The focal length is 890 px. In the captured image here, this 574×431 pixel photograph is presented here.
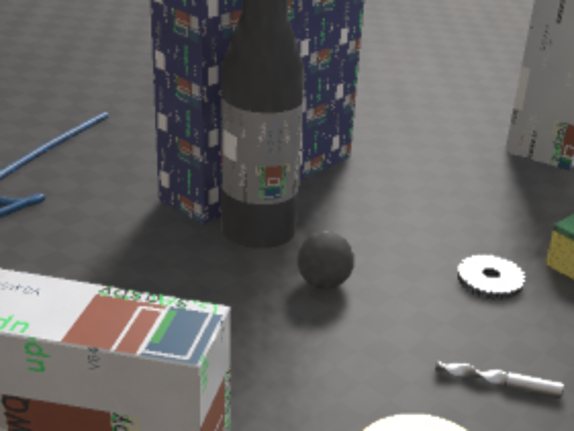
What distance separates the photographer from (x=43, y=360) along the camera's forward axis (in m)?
0.337

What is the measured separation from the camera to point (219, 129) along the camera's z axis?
71.2cm

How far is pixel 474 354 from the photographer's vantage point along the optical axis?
0.606 meters

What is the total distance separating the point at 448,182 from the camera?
82.9 cm

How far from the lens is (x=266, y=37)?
63.9 centimetres

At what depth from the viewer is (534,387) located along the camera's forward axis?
566 mm

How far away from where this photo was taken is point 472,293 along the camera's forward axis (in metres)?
0.669

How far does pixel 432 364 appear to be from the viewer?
595 mm

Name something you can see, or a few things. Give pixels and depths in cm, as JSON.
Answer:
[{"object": "gear", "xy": [487, 286], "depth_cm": 66.7}]
